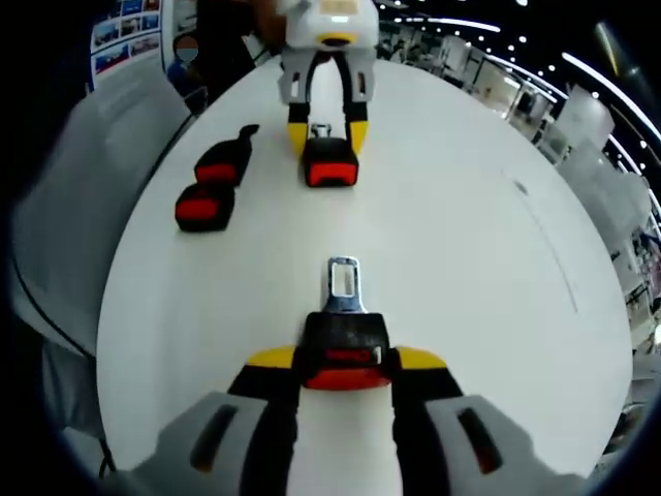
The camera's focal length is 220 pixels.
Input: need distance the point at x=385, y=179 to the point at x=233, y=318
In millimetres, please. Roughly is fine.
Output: It's about 205 millimetres.
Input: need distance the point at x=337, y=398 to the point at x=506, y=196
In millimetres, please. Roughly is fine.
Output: It's about 357 millimetres.
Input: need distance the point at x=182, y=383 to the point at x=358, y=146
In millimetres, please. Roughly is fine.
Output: It's about 269 millimetres.
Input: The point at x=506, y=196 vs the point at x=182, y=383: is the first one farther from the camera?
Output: yes
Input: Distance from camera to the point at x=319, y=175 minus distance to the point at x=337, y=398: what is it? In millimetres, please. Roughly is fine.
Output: Depth difference is 79 millimetres.
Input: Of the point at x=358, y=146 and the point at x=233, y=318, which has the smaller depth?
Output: Should be the point at x=233, y=318.
